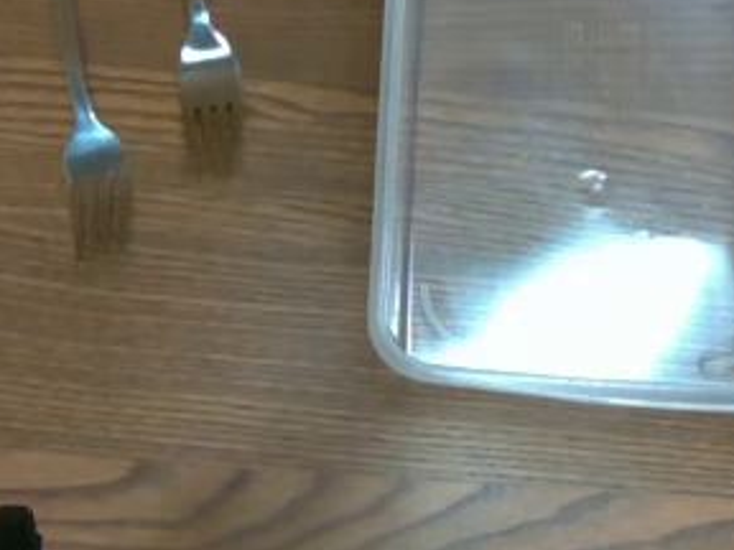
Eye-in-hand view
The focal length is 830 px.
> Estimate how far from the lens the surface at (358, 474) is.
Close to 320 millimetres.
> Report the point-to-point distance between the surface at (663, 507) and the surface at (342, 472).
Looks like 126 millimetres.
> 500 millimetres: is the surface at (342, 472) farther than that from the camera?
no
> i need the depth for the surface at (416, 210)
Around 344 millimetres.
> Looking at this photo, what's the depth of the surface at (363, 179)?
Roughly 347 millimetres.
> The surface at (600, 421) — depth?
Estimated at 323 millimetres.
> Could you estimate how far the surface at (52, 146) is from the camera?
Looks like 351 millimetres.
